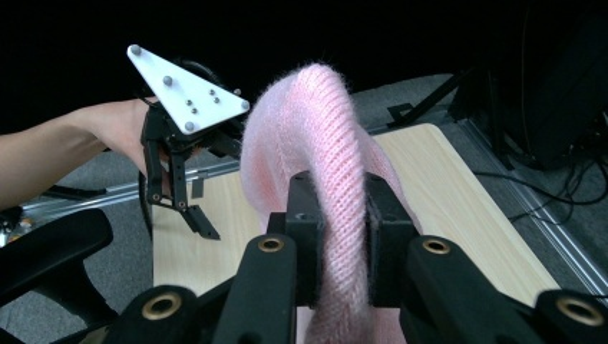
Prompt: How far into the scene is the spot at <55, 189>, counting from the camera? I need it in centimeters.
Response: About 129.6cm.

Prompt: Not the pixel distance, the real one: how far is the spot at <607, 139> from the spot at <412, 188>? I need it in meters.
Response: About 1.338m.

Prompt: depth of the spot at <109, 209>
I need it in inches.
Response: About 53.7in.

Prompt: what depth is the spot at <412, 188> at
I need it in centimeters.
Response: About 57.8cm.

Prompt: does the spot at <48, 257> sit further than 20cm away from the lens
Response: Yes.

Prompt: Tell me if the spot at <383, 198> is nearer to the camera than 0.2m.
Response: Yes.

